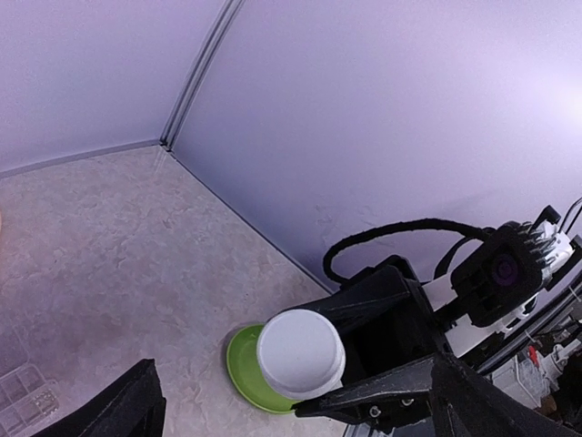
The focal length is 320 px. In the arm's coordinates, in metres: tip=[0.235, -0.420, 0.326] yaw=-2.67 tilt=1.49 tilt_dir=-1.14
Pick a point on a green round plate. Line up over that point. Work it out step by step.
Green round plate: at (243, 368)
Spot straight below the gripper: (295, 378)
Error right in the picture ~ 0.095 m, ignoring height (the point only appears left of the landing spot because of the viewpoint)
Error up in the picture ~ 0.196 m
Picture right, in the arm's axes = (cos(yaw), sin(yaw)) = (cos(-2.67), sin(-2.67)) = (-0.891, -0.454)
Picture up, in the arm's axes = (-sin(yaw), cos(yaw)) = (0.454, -0.891)
Move = error right * picture right + error up * picture up = 0.095 * (-0.891, -0.454) + 0.196 * (0.454, -0.891) = (0.004, -0.218) m
Goal = tip + move = (0.235, -0.420) + (0.004, -0.218) = (0.239, -0.638) m
Length of the move = sqrt(0.004**2 + (-0.218)**2) = 0.218 m
Lined up already (within 0.02 m)? 0.218 >= 0.02, so no
